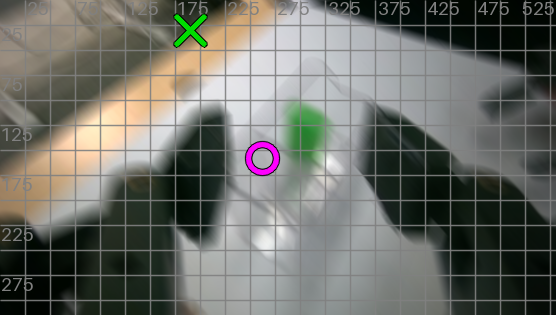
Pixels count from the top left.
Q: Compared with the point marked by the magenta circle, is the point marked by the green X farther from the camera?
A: Yep.
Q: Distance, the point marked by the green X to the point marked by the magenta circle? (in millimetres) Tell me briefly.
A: Approximately 1572 mm.
